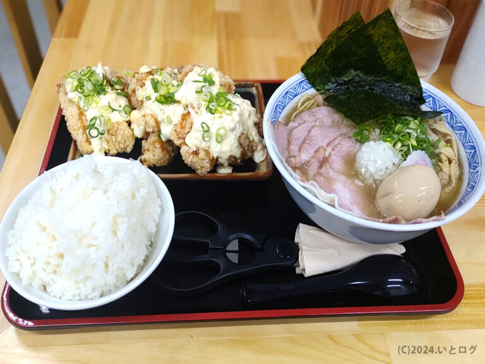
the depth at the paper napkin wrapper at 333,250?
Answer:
21.2 inches
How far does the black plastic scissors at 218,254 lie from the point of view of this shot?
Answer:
20.8 inches
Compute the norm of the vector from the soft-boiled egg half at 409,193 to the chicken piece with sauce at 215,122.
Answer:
8.1 inches
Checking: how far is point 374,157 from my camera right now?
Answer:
21.4 inches
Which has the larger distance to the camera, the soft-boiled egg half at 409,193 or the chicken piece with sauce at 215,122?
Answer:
the chicken piece with sauce
